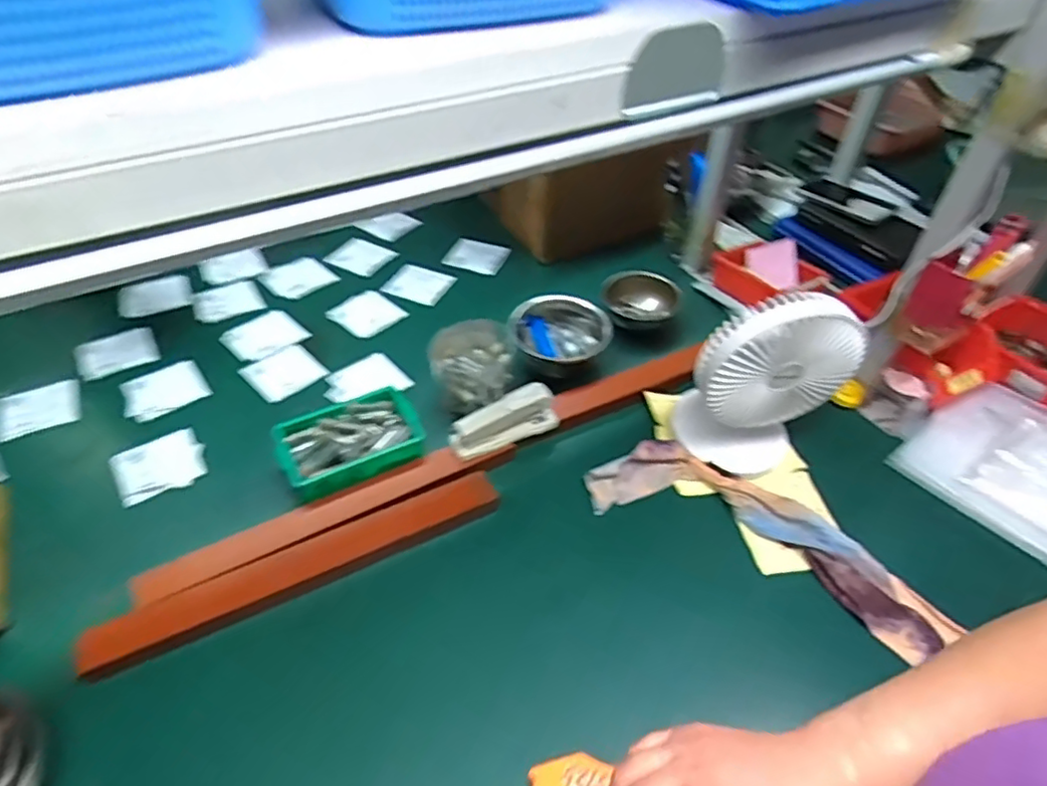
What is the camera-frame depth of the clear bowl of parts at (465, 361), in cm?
79.5
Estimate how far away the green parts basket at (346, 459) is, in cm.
72.6
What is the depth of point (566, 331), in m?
0.804
